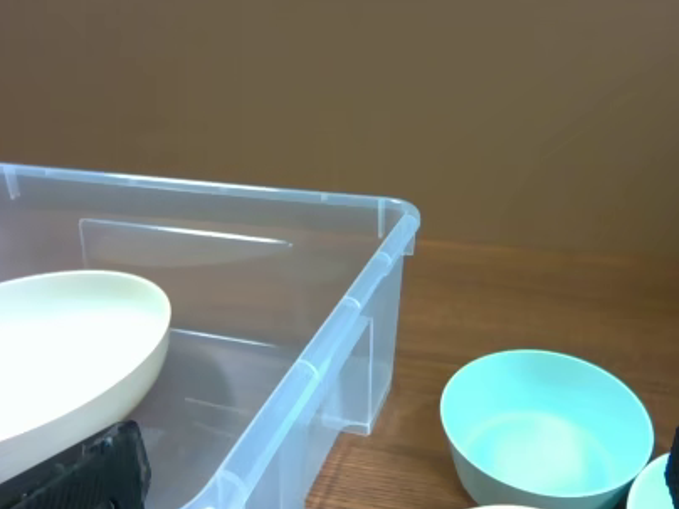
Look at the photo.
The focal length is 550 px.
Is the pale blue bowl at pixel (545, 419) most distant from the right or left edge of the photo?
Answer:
left
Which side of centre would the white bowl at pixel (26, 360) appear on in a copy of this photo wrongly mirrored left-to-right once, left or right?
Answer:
right
